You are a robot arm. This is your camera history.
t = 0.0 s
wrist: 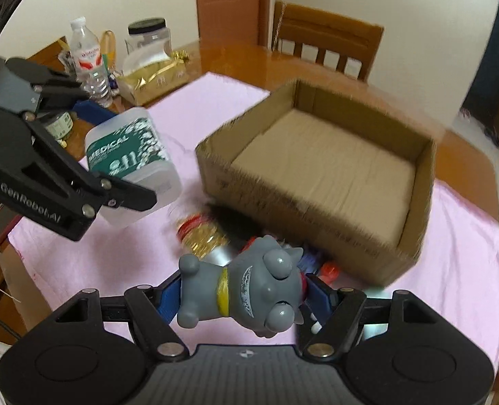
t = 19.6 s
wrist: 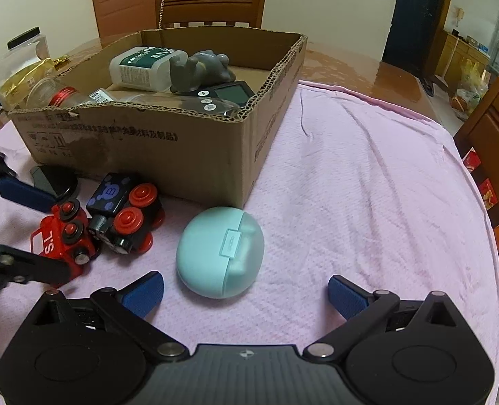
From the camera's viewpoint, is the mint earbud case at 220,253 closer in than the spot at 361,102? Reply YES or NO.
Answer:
YES
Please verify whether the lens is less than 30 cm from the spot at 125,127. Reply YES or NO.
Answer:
YES
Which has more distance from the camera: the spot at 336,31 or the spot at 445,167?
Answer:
The spot at 336,31
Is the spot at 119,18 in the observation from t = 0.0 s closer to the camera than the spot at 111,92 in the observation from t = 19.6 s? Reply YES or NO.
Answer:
NO
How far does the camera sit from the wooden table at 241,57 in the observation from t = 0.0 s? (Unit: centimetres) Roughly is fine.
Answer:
61 cm
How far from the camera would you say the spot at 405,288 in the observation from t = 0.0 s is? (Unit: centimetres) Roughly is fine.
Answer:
25 cm
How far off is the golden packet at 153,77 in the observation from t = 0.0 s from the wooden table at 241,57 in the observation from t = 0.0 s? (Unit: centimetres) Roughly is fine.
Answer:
28 cm
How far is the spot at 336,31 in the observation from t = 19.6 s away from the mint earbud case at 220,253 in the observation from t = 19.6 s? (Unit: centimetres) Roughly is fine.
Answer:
203 cm
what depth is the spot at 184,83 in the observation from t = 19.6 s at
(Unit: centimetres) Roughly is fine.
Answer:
24 cm
